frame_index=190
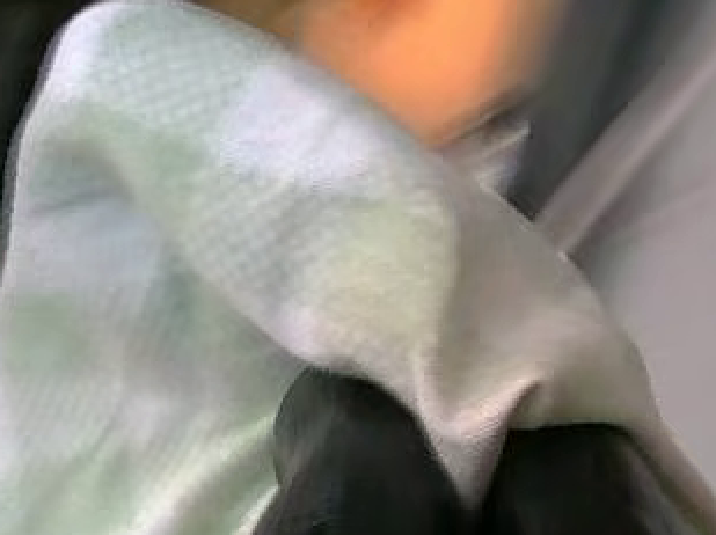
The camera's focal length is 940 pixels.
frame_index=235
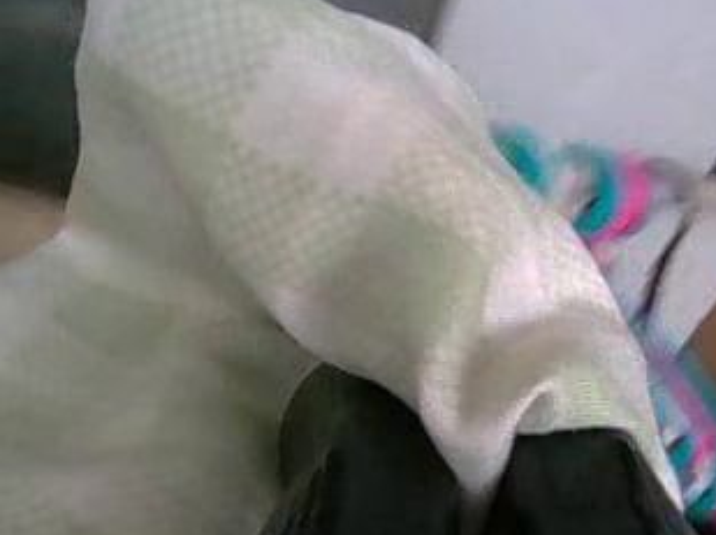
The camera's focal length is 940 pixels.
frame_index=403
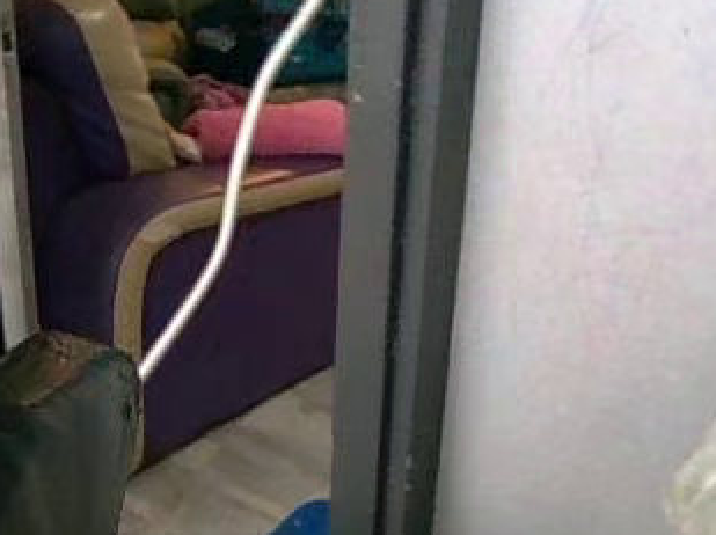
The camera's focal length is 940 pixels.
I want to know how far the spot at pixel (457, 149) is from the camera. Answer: 0.682 metres
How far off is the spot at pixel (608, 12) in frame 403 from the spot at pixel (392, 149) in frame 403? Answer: 0.173 metres
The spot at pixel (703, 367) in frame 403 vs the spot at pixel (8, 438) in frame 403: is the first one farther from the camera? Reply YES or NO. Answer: YES
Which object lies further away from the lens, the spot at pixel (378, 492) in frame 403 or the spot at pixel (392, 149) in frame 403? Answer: the spot at pixel (378, 492) in frame 403
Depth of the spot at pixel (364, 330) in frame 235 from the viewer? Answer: 0.072 metres
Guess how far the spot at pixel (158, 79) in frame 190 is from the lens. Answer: 0.089 metres
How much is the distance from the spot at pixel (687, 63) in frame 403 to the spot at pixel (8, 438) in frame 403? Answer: 0.610 metres
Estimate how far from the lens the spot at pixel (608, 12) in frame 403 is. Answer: 0.634 metres
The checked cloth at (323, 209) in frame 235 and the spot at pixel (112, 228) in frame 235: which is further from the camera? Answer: the spot at pixel (112, 228) in frame 235
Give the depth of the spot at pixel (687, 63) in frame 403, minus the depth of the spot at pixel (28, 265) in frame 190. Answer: 0.501 metres
